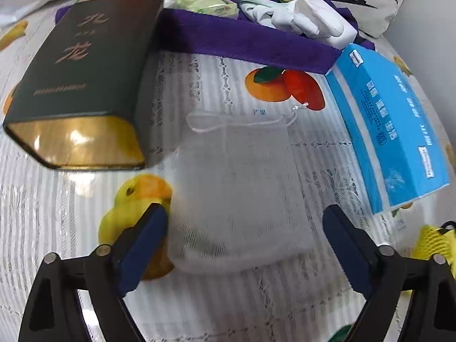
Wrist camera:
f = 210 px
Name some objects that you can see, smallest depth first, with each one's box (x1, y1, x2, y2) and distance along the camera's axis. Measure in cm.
blue box: [326, 44, 449, 213], 12.8 cm
white mesh drawstring bag: [168, 106, 313, 274], 12.9 cm

